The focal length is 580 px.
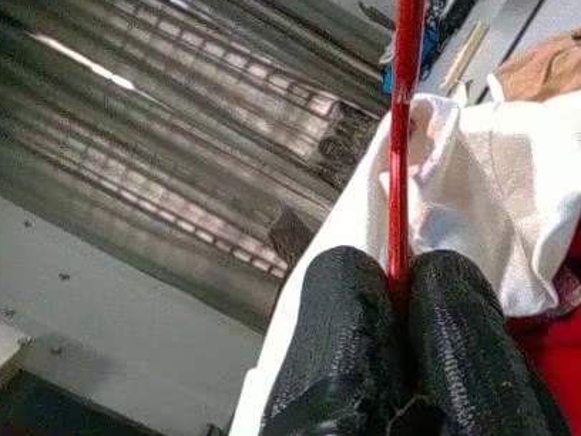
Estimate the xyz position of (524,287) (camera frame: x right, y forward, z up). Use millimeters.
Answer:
(76, 180, -23)

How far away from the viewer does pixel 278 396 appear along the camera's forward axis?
6.6 cm

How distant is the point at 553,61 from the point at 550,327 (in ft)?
0.527

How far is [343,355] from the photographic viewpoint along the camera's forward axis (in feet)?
0.211

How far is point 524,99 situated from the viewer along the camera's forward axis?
30.9 centimetres

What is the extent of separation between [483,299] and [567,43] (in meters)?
0.297

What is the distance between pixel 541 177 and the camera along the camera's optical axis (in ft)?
0.631

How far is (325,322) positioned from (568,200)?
13.4cm

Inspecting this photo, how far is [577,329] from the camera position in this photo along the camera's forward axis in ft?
0.705

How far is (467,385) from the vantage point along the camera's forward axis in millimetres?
61

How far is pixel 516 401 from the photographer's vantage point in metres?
0.059

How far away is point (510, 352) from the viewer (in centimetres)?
6.6

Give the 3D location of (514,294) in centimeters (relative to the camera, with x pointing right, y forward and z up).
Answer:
(7.2, 18.0, -2.5)

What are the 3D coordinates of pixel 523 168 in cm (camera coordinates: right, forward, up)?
(8.3, 19.9, 1.7)

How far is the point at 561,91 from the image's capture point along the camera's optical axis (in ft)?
0.941
